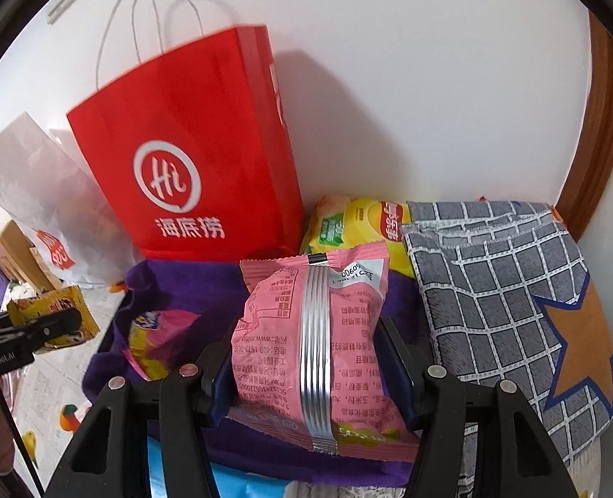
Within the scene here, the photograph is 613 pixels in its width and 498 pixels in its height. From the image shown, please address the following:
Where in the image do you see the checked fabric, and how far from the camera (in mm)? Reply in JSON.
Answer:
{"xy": [503, 289], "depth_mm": 216}

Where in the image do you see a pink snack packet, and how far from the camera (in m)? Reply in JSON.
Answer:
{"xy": [311, 347], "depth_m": 0.080}

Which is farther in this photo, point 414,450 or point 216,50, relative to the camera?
point 216,50

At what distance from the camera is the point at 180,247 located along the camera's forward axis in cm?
28.9

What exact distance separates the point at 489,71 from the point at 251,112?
0.278 metres

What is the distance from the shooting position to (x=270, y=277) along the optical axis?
105 millimetres

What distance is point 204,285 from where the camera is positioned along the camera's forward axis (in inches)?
11.69

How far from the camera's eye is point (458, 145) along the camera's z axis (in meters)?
0.267

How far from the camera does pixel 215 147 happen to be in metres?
0.188

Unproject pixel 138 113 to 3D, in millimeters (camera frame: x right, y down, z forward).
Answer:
(-147, -119, 165)

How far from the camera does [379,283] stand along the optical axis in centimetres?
10.4

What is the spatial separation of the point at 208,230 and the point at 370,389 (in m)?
0.234

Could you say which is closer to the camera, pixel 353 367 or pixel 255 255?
pixel 353 367

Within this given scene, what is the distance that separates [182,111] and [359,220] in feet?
0.720

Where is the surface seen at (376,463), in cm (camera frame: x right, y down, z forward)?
(4.9, 15.4, 13.1)

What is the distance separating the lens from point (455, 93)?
8.74 inches

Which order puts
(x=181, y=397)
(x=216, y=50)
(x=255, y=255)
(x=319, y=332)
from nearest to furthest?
(x=181, y=397), (x=319, y=332), (x=216, y=50), (x=255, y=255)

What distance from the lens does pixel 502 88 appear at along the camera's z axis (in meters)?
0.197

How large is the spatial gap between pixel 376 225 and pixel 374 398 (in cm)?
24.0
